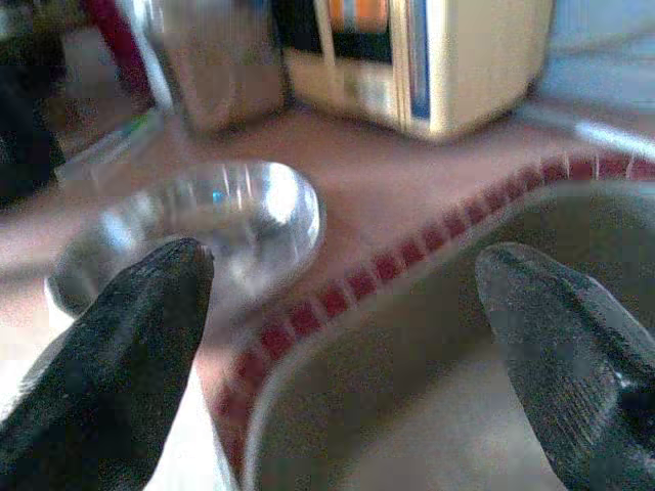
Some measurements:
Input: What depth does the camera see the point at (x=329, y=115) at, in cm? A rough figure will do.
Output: 42 centimeters
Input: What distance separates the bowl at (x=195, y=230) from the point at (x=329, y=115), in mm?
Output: 213 millimeters
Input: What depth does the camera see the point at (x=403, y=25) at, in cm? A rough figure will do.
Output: 28 centimeters
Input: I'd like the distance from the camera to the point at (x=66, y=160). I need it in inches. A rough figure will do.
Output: 17 inches
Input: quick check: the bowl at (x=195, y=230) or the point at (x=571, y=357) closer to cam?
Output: the point at (x=571, y=357)
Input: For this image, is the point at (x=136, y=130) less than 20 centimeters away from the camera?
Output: no
